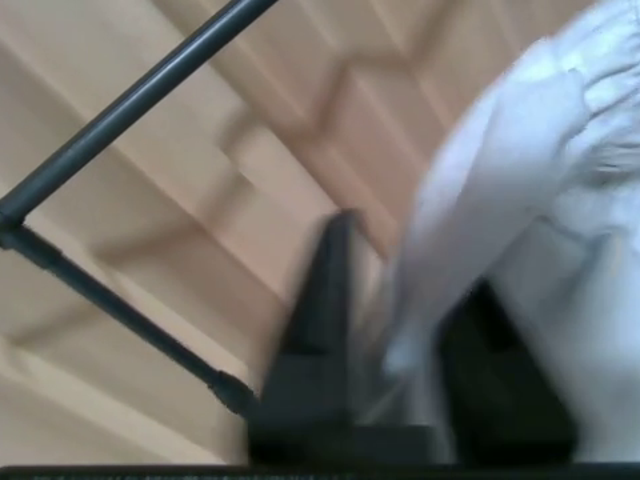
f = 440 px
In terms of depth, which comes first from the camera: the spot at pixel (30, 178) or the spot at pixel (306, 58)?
the spot at pixel (30, 178)

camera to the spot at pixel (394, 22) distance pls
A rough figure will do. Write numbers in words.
fifty-six centimetres

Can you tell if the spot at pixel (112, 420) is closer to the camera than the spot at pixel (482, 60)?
no

